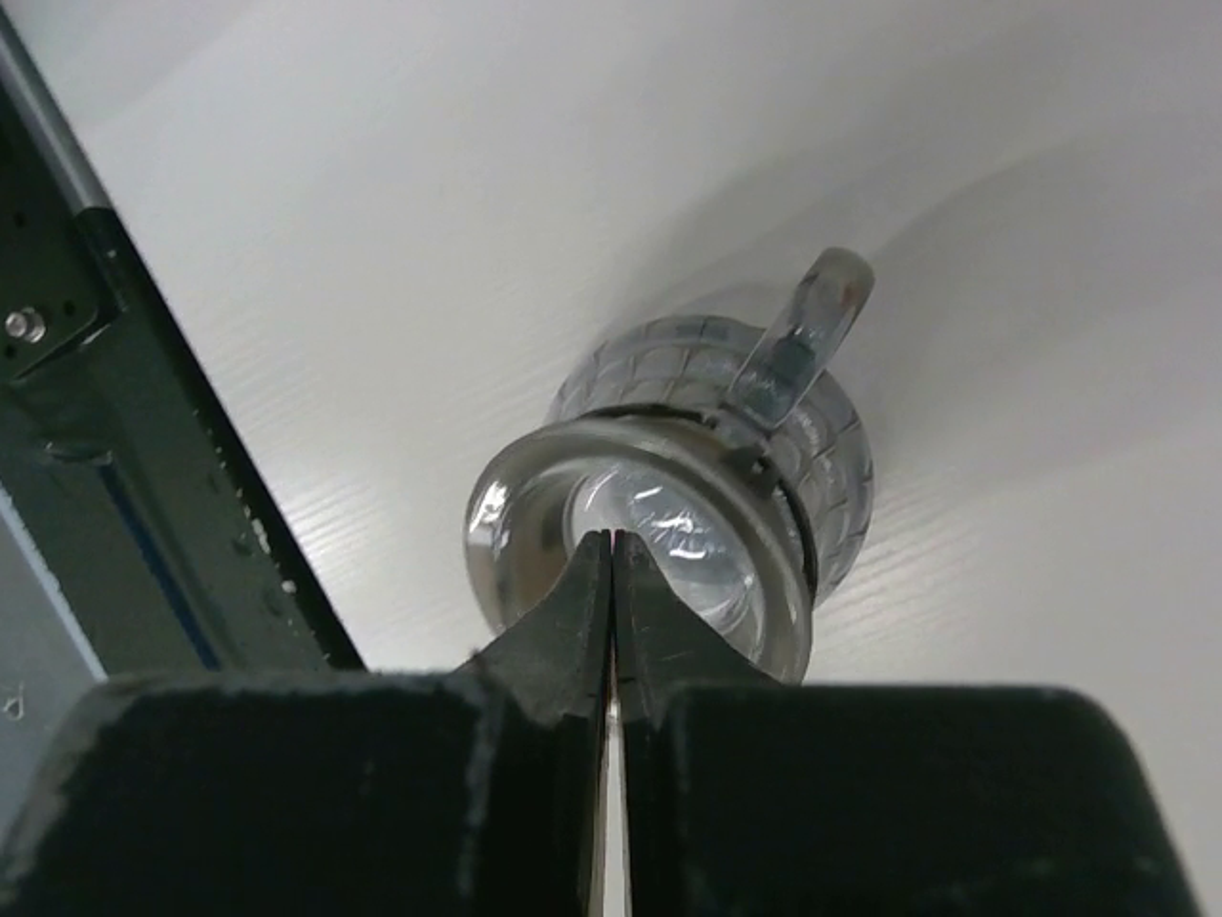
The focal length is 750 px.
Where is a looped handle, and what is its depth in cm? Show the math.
Location: (795, 348)
Edge pixels: (775, 319), (829, 356)
Apparent size = √((829 - 775)² + (356 - 319)²) = 65 px
Physical size ≈ 1.5 cm
Distance from the camera = focal length · physical size / apparent size = 750 · 1.5 / 65 = 17.3 cm
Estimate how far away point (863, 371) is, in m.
0.240
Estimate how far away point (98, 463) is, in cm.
32.5
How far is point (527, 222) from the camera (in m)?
0.258
